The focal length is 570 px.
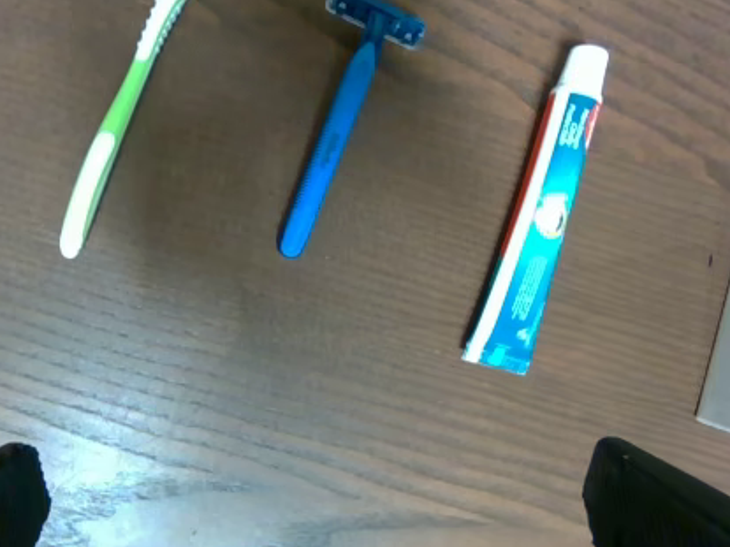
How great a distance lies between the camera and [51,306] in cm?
21.2

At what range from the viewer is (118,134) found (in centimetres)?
20.8

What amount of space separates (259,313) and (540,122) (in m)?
0.149

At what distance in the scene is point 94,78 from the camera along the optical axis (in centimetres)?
21.5

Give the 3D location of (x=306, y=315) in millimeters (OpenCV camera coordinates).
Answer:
(-25, 18, 241)

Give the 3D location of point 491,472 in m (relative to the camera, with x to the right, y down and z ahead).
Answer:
(0.056, 0.090, 0.266)

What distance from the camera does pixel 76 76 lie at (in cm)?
21.3

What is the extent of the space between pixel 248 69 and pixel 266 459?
163mm

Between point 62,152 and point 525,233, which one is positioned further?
point 525,233

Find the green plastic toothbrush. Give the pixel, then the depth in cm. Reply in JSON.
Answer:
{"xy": [125, 118], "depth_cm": 21.0}

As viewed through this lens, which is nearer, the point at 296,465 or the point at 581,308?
the point at 296,465

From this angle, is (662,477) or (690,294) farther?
(690,294)

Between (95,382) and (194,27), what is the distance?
0.149 meters

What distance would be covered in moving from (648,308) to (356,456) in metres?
0.157

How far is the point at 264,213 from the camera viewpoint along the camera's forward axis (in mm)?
235

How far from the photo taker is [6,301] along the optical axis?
0.679 ft

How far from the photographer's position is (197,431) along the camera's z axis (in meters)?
0.229

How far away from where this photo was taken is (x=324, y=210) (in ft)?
0.794
